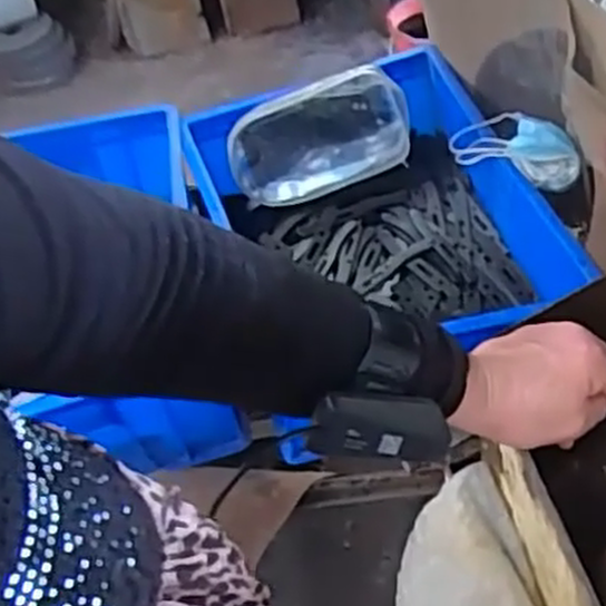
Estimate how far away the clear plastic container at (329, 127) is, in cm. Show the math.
Edges: (232, 175), (408, 107)
Actual size ≈ 21.0 cm
Size in pixels = √((408 - 232)² + (175 - 107)²) = 189 px
Focal length ≈ 880 px
Depth = focal length × actual size / size in pixels = 880 × 21.0 / 189 = 97.8 cm
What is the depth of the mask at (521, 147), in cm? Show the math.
Edges: (452, 135), (581, 176)
Actual size ≈ 13.2 cm
Size in pixels = √((581 - 452)² + (176 - 135)²) = 135 px
Depth = focal length × actual size / size in pixels = 880 × 13.2 / 135 = 86.0 cm
